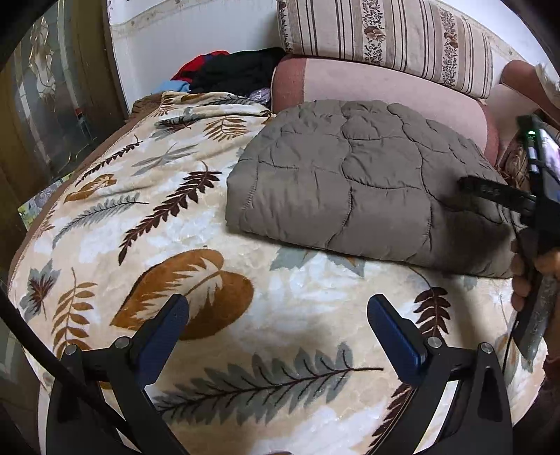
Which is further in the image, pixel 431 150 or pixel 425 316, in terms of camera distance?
pixel 431 150

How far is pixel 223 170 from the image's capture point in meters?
0.358

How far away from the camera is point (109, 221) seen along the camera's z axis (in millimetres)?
288

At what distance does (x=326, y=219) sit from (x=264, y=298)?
102 millimetres

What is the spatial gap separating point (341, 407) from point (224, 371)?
4.40 inches

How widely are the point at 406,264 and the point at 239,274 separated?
0.210 metres

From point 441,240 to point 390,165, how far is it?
102 mm

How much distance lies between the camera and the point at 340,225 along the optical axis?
0.208 meters

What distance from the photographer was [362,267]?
9.54 inches

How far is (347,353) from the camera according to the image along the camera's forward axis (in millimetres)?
175

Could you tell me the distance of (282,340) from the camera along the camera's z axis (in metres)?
0.187

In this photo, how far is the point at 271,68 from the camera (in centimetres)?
55.0

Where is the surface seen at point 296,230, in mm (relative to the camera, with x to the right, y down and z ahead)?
(18, -4, 222)

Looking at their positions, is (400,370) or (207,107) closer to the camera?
(400,370)

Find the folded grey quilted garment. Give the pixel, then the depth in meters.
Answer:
[364,185], 0.204 meters

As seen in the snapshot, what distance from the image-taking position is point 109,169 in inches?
15.86

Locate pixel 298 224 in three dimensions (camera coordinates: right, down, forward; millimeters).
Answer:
(19, -10, 217)

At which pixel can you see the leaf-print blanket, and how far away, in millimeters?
(147,223), 281 millimeters
